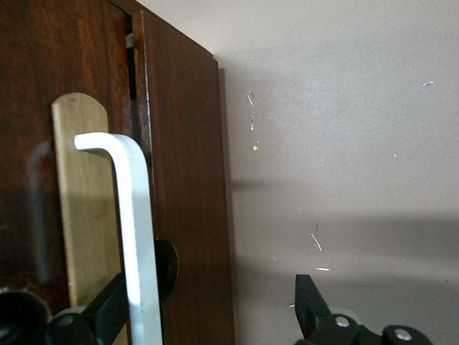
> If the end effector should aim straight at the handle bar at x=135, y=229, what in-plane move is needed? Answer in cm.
3.2 left, then 4.2 up
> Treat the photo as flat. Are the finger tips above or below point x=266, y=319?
above
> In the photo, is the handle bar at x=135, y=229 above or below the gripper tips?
above
